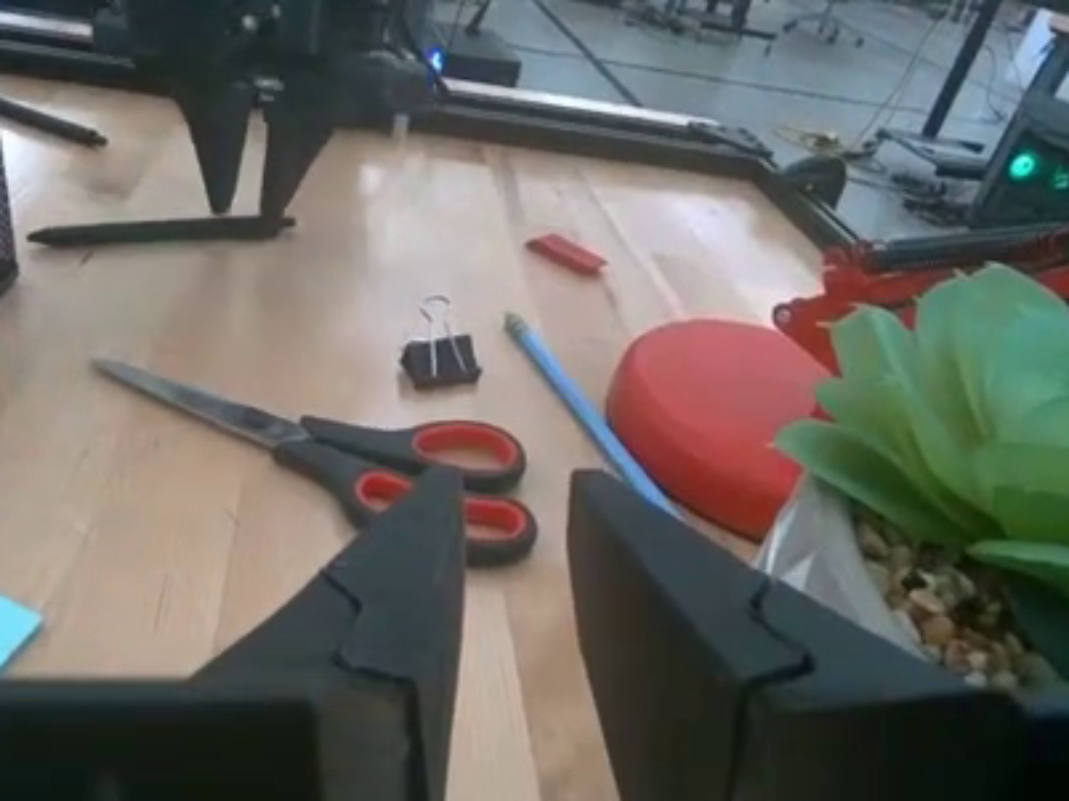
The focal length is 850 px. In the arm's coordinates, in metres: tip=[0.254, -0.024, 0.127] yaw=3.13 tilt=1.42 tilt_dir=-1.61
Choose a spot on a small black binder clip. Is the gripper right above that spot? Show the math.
Small black binder clip: at (437, 360)
Where the gripper would land: below the image
Offset right in the image ~ 0.012 m
Offset up in the image ~ 0.262 m
Image right, in the arm's axes = (cos(yaw), sin(yaw)) = (cos(3.13), sin(3.13)) = (-1.000, 0.012)
Image up, in the arm's axes = (-sin(yaw), cos(yaw)) = (-0.012, -1.000)
Move = offset right * image right + offset up * image up = 0.012 * (-1.000, 0.012) + 0.262 * (-0.012, -1.000) = (-0.015, -0.262) m
New position = tip + move = (0.254, -0.024) + (-0.015, -0.262) = (0.239, -0.286) m
Length of the move = sqrt((-0.015)**2 + (-0.262)**2) = 0.262 m
Lined up (within 0.02 m)? 0.262 >= 0.02, so no
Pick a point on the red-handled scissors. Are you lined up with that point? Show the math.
Red-handled scissors: at (360, 459)
Where the gripper would land: below the image
Offset right in the image ~ -0.018 m
Offset up in the image ~ 0.186 m
Image right, in the arm's axes = (cos(yaw), sin(yaw)) = (cos(3.13), sin(3.13)) = (-1.000, 0.012)
Image up, in the arm's axes = (-sin(yaw), cos(yaw)) = (-0.012, -1.000)
Move = offset right * image right + offset up * image up = -0.018 * (-1.000, 0.012) + 0.186 * (-0.012, -1.000) = (0.016, -0.186) m
New position = tip + move = (0.254, -0.024) + (0.016, -0.186) = (0.270, -0.210) m
Length of the move = sqrt(0.016**2 + (-0.186)**2) = 0.187 m
Lined up (within 0.02 m)? 0.187 >= 0.02, so no
